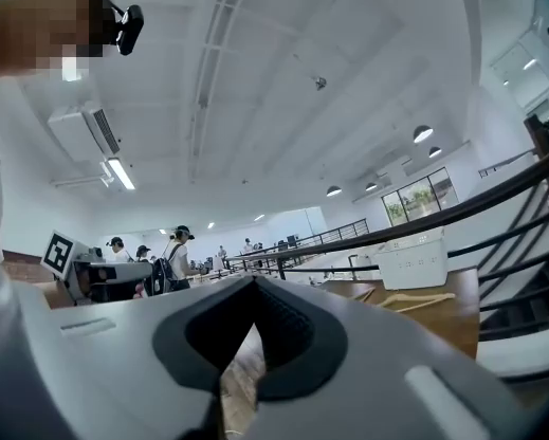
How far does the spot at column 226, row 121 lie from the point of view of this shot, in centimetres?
Approx. 271.1 cm.
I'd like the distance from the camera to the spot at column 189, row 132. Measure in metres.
Approx. 2.463 m.
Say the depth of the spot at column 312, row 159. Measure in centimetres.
Approx. 506.1 cm.
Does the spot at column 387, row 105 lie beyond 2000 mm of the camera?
Yes.
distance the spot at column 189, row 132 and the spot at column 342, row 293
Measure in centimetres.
Approx. 326.7 cm.
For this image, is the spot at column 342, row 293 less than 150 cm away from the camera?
Yes.
